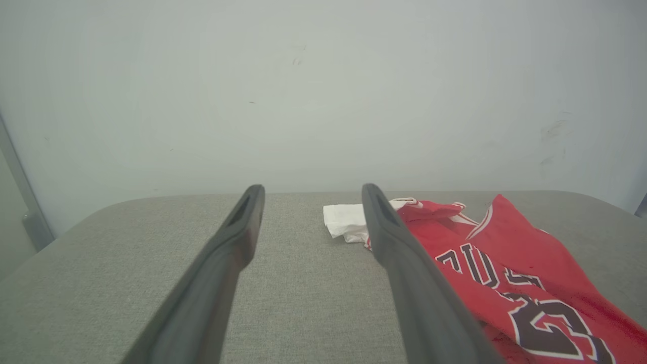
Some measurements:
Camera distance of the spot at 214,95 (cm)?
Its depth is about 56.2 cm.

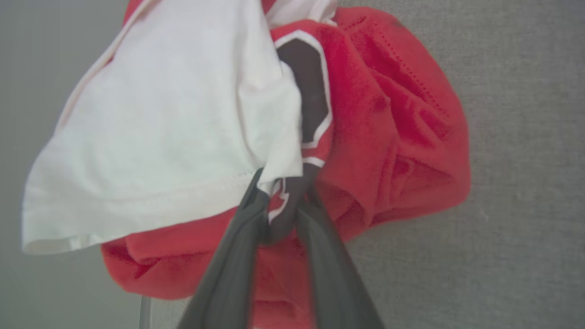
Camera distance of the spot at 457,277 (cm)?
Its depth is about 10.5 cm.

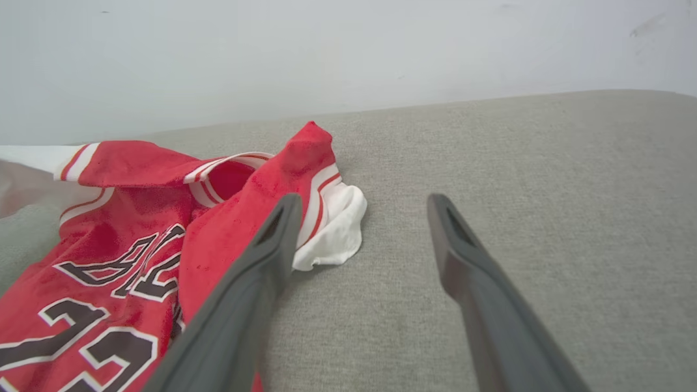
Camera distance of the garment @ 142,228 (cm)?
Its depth is about 25.8 cm.

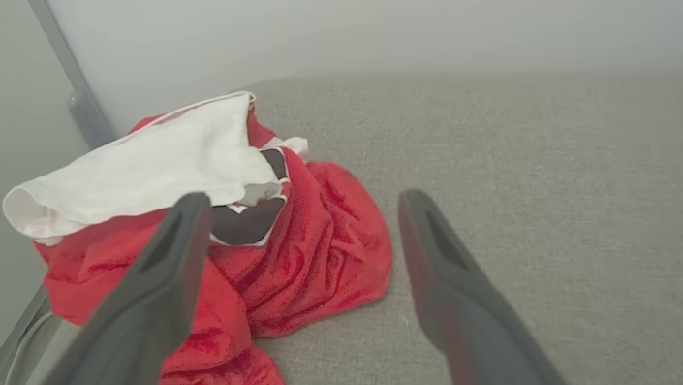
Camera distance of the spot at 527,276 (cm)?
Its depth is about 25.8 cm.

